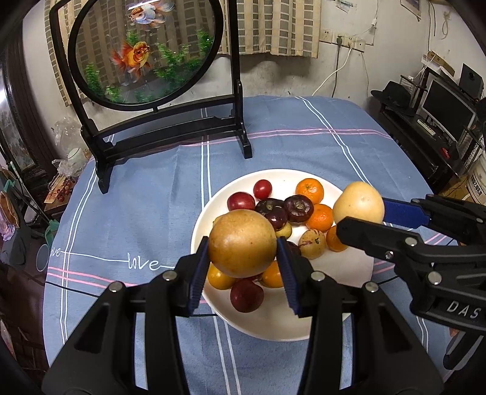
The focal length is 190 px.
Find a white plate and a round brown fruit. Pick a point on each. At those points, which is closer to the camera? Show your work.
White plate: pixel (274, 321), depth: about 18.4 cm
Round brown fruit: pixel (242, 239), depth: about 10.5 cm
Comparison: 10.5 < 18.4
Closer: round brown fruit
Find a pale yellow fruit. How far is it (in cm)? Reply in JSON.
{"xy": [360, 200], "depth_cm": 9.7}
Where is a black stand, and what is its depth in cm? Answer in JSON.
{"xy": [107, 154], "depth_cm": 35.4}
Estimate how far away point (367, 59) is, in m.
0.744
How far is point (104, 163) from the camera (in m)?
0.352
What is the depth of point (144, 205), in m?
0.308
